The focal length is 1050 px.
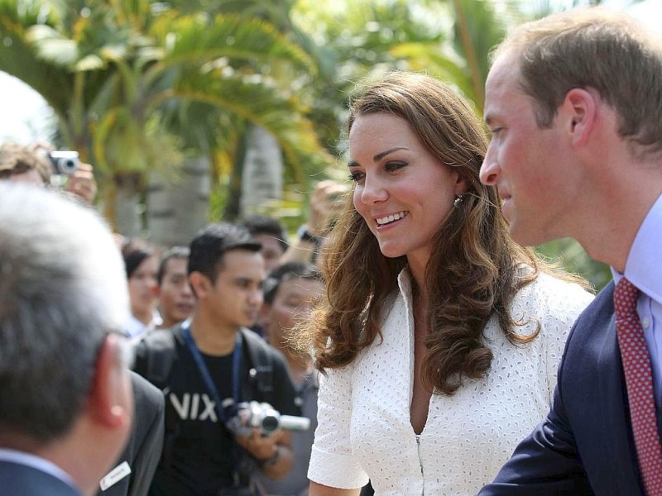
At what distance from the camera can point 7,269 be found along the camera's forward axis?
1.51m

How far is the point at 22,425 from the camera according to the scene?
1545 mm

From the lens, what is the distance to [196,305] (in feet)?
20.5

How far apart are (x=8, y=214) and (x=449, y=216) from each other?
193cm

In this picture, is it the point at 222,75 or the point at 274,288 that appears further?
the point at 222,75

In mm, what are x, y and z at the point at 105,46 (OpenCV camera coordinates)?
(-2630, -2350, 12203)

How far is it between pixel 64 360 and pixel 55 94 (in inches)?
466

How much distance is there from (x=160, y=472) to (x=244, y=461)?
442 mm

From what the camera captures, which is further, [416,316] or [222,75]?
[222,75]

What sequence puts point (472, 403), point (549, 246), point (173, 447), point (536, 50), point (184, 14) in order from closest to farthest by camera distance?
point (536, 50) < point (472, 403) < point (173, 447) < point (549, 246) < point (184, 14)

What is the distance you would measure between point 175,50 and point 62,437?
11.0 m

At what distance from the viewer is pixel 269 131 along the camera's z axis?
1309 centimetres

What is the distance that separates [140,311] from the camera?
8.08 metres

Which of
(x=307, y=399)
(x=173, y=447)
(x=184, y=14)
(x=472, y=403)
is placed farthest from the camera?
(x=184, y=14)

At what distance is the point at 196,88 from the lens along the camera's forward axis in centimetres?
1266

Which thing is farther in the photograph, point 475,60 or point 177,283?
point 475,60

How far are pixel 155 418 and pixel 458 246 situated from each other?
1197 millimetres

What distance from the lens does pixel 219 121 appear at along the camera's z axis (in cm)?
1357

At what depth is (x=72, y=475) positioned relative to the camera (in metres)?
1.61

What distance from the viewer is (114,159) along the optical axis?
12.4 m

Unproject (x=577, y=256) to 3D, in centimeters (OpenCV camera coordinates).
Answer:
(312, 11, 1327)

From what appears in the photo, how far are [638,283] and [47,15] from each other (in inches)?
464

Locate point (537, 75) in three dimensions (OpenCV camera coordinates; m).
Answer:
(0.45, -0.38, 2.28)
